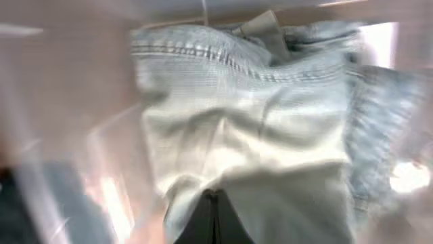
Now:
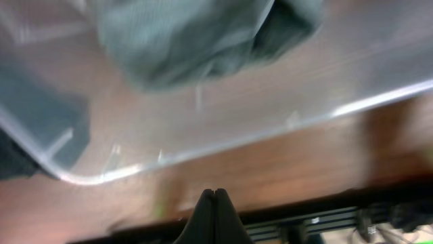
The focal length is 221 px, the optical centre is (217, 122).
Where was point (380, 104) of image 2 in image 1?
out of view
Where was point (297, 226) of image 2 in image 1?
out of view
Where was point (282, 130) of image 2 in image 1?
out of view
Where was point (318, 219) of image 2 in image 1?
out of view
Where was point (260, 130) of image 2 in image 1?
out of view
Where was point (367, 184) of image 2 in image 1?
out of view
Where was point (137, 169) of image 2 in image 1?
out of view
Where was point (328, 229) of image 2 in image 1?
out of view
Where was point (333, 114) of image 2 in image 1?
out of view
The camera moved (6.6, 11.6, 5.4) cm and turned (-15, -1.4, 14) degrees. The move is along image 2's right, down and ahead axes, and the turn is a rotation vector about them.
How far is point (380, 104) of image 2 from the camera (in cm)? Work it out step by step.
Same point in image 1: out of view, so can't triangulate
Depth ≈ 26.3 cm
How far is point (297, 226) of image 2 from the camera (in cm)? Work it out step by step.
Same point in image 1: out of view, so can't triangulate
Depth ≈ 36.8 cm
